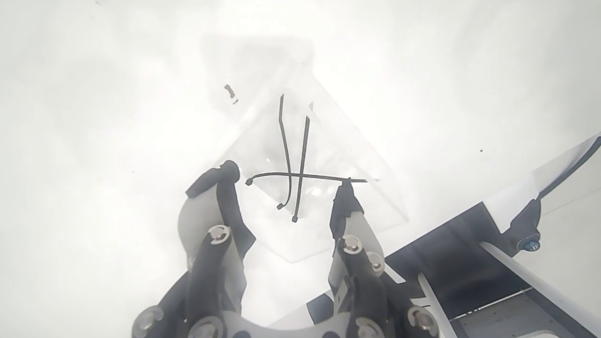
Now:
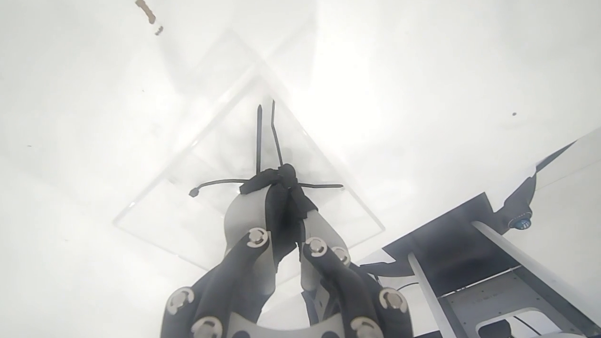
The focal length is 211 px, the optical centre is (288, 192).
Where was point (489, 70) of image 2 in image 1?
[457, 122]
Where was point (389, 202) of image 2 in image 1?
[391, 216]
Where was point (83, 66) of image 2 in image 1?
[183, 122]
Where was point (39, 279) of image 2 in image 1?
[105, 276]
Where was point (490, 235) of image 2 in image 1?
[498, 256]
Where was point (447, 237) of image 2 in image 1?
[456, 258]
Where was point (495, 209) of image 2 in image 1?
[502, 230]
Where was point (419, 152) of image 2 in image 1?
[411, 177]
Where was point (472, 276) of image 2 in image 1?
[483, 298]
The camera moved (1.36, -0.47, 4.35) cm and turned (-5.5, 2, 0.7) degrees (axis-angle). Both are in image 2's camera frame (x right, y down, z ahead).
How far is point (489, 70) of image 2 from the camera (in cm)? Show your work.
In image 1: (457, 122)
Lens distortion: small
With the camera's turn undone = (457, 122) rotated by (5.5, -2, -0.7) degrees = (450, 99)
Shift in x = 450 - 489 = -39 px
Pixels from centre = 450 - 288 = 162 px
Depth = (focal length * move right - pixels from centre * move ahead) / shift = (211 * 1.36 - 162 * 4.35) / (-39) = (286.96 - 704.7) / (-39) = -417.74 / (-39) = 10.7 cm
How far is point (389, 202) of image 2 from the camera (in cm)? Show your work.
In image 1: (391, 216)
Lens distortion: small
With the camera's turn undone = (391, 216) rotated by (5.5, -2, -0.7) degrees = (382, 194)
Shift in y = 194 - 202 = -8 px, too small to triangulate
Depth: about 15.4 cm
